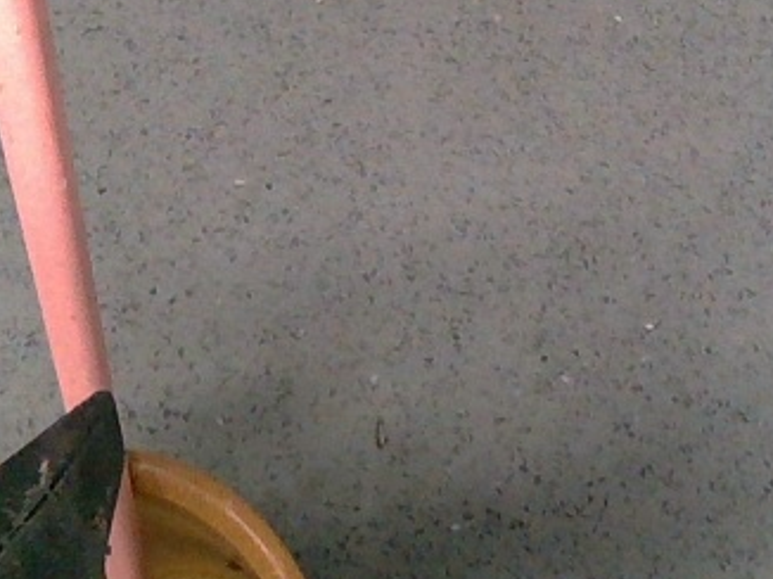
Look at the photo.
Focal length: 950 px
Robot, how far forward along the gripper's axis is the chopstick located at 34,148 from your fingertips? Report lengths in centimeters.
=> 2.4 centimetres ahead.
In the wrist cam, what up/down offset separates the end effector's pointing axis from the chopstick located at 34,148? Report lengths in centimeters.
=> Around 2.0 centimetres up, I think.
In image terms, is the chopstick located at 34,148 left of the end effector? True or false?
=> true
